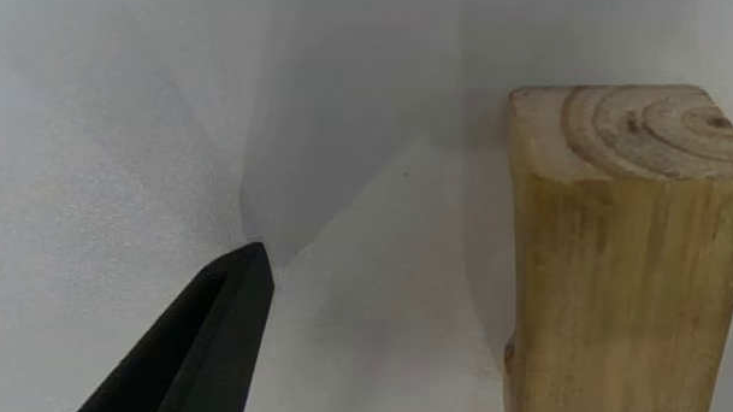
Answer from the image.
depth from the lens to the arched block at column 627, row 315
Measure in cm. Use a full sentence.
The arched block at column 627, row 315 is at a depth of 9.6 cm.

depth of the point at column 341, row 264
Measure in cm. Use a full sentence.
The point at column 341, row 264 is at a depth of 13.2 cm.

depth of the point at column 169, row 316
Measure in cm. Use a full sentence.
The point at column 169, row 316 is at a depth of 10.4 cm.

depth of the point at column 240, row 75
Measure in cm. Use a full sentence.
The point at column 240, row 75 is at a depth of 11.7 cm.

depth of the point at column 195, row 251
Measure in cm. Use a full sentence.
The point at column 195, row 251 is at a depth of 13.2 cm.

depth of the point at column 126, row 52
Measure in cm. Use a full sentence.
The point at column 126, row 52 is at a depth of 11.6 cm.

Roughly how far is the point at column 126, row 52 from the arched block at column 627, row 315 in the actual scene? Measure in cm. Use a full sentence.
distance from the point at column 126, row 52 to the arched block at column 627, row 315 is roughly 7.6 cm

